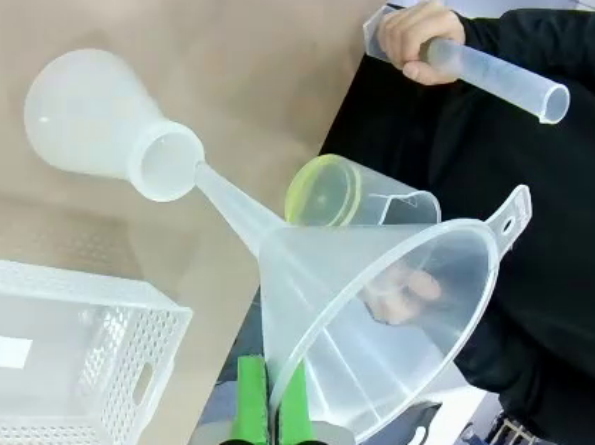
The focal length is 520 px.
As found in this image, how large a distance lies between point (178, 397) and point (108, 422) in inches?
4.59

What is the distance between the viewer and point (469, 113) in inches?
22.63

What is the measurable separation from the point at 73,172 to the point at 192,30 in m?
0.169

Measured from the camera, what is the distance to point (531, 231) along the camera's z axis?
1.677 ft

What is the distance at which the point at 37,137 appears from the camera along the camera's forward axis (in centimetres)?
36.3

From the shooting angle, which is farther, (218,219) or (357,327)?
(218,219)

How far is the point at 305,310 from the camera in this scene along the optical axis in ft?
0.420

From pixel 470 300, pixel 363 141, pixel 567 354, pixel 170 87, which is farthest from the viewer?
pixel 363 141

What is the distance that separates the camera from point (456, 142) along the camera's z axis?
1.883 feet

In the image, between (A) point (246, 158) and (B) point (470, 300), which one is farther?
(A) point (246, 158)

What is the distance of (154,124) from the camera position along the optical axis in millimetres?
285

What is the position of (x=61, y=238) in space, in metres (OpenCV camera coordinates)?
(-0.215, 0.012, 0.436)

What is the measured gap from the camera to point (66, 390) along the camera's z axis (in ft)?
1.642

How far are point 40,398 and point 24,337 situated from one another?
0.286ft

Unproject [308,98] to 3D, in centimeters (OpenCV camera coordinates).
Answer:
(1.3, -14.0, 56.9)

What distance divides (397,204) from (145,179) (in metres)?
0.194

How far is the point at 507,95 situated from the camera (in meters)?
0.434

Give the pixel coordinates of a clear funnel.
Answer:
[377, 313]
